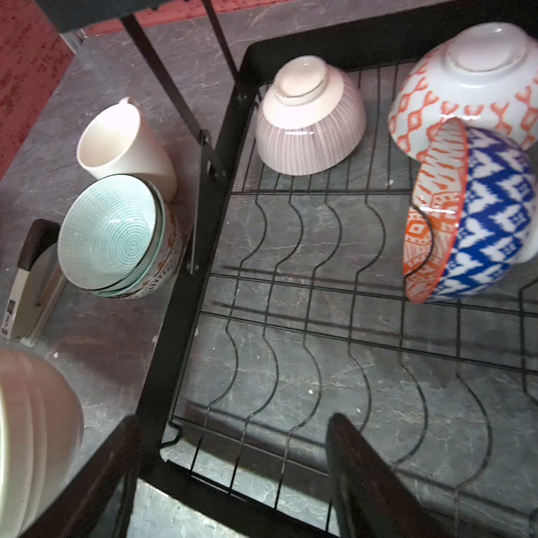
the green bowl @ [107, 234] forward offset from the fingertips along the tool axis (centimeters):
25.5
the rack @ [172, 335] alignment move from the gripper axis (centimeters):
left 4.8, down 9.1
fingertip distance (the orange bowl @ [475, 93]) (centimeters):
27.7
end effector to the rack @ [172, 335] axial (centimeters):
15.5
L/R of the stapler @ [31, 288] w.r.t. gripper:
left
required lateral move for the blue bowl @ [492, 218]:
right
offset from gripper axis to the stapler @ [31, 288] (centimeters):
left 24.3, down 11.0
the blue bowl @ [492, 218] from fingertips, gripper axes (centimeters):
right 14.0, up 3.5, forward 8.8
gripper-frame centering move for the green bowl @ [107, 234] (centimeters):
left 13.2, down 3.9
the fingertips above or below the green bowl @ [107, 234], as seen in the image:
below
